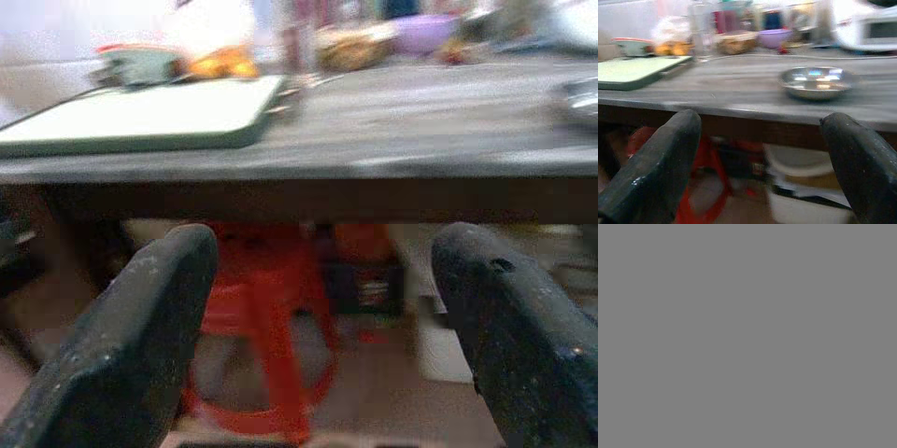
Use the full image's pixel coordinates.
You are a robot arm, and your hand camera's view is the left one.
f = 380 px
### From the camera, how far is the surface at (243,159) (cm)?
Looks like 40.6 cm.

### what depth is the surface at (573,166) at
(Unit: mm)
Approximately 323 mm.

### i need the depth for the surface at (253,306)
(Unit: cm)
About 61.3 cm.

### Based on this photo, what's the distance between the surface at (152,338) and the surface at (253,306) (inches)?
approx 22.2 in

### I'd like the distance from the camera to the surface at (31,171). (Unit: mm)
It's 440 mm away.

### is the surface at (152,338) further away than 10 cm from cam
No.

